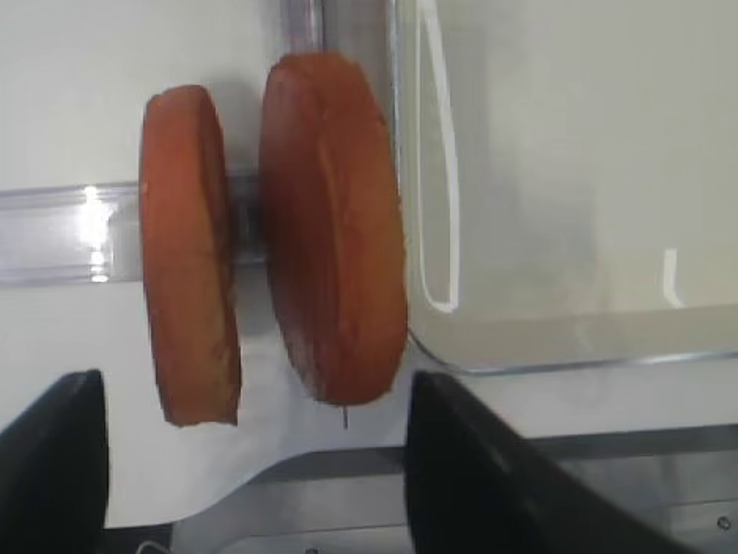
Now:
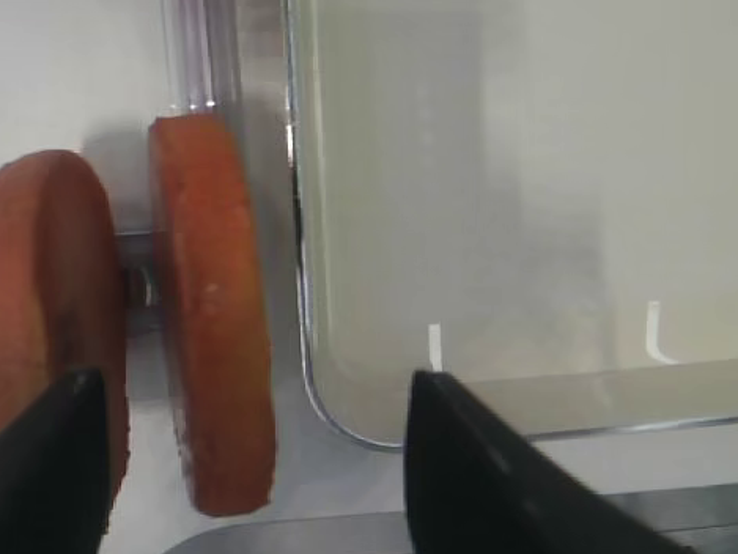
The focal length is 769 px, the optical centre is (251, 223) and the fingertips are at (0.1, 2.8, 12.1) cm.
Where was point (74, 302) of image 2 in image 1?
[219, 214]
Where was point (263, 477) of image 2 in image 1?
[394, 359]
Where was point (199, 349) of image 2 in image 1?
[346, 241]
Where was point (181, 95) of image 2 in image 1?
[287, 45]
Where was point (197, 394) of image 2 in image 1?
[342, 280]
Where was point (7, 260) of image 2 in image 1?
[177, 166]
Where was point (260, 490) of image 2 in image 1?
[389, 372]
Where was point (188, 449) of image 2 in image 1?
[308, 351]
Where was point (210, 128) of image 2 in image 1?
[338, 61]
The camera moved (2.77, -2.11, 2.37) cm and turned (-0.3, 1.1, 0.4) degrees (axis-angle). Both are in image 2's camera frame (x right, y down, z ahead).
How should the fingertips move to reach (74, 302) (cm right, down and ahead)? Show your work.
Same point in image 1: (219, 214)
Lens distortion: small
With the camera's turn undone = (219, 214) rotated by (0.3, -1.1, -0.4) degrees = (204, 210)
Parallax in x = 204 − 74 = 130 px
Pixels from centre = 204 − 251 = -47 px
Depth = (focal length × move right − pixels from centre × move ahead) / parallax = (769 × 2.77 − (-47) × 2.37) / 130 = (2130.13 − (-111.39)) / 130 = 2241.52 / 130 = 17.2 cm
Right of the camera = (x − centre x) × depth / focal length = (74 − 251) × 17.2 / 769 = -4.0 cm
Down from the camera = (y − centre y) × depth / focal length = (302 − 223) × 17.2 / 769 = 1.8 cm
From the fingertips = (right, down, depth) − fingertips = (-4.0, 1.8, 17.2) − (0.1, 2.8, 12.1) = (-4.1, -1.0, 5.1) cm
Between the fingers? no
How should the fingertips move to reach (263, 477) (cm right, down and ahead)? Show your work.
Same point in image 1: (394, 359)
Lens distortion: small
With the camera's turn undone = (394, 359) rotated by (0.3, -1.1, -0.4) degrees = (380, 353)
Parallax in y = 353 − 477 = -124 px
Pixels from centre = 353 − 223 = 130 px
Depth = (focal length × move down − pixels from centre × move ahead) / parallax = (769 × (-2.11) − 130 × 2.37) / (-124) = (-1622.59 − 308.1) / (-124) = -1930.69 / (-124) = 15.6 cm
Right of the camera = (x − centre x) × depth / focal length = (263 − 251) × 15.6 / 769 = 0.2 cm
Down from the camera = (y − centre y) × depth / focal length = (477 − 223) × 15.6 / 769 = 5.2 cm
From the fingertips = (right, down, depth) − fingertips = (0.2, 5.2, 15.6) − (0.1, 2.8, 12.1) = (0.1, 2.4, 3.5) cm
Between the fingers? no
